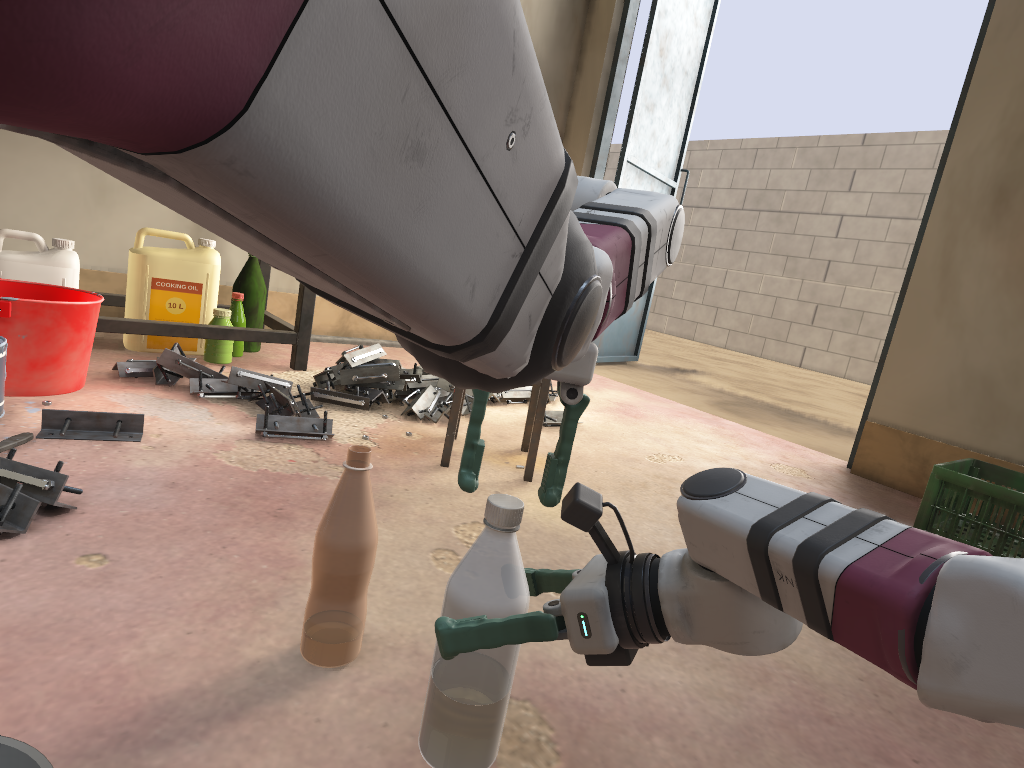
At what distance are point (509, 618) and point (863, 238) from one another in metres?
5.913

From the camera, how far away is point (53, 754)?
18.30 inches

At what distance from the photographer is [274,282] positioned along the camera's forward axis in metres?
2.250

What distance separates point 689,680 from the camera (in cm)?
70.4

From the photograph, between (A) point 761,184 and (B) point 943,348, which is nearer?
(B) point 943,348

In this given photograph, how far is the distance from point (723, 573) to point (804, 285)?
599.4cm

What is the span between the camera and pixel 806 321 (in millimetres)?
5668

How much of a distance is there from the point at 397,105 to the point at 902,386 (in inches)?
80.40

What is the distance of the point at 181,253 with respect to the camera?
1.702 metres

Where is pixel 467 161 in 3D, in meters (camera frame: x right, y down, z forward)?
(-0.009, -0.044, 0.121)

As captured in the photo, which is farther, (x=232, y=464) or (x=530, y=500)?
(x=530, y=500)

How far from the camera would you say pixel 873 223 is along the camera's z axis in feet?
17.220

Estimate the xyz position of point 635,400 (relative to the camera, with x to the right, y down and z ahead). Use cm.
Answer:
(48.7, 6.5, 240.9)

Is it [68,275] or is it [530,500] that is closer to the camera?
[530,500]

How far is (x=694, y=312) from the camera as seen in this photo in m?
6.590

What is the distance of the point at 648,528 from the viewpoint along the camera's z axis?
1.132 metres

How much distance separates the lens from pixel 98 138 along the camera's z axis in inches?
2.54

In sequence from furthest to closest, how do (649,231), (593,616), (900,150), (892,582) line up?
(900,150) > (593,616) > (649,231) > (892,582)

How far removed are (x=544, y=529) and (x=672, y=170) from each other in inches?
110.81

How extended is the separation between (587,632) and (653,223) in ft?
0.922

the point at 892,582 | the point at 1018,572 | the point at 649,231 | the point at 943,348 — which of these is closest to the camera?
the point at 1018,572

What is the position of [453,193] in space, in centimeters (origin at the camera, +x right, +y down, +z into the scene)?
(-1.2, -3.8, 12.2)

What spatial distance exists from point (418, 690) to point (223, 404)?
0.990 m
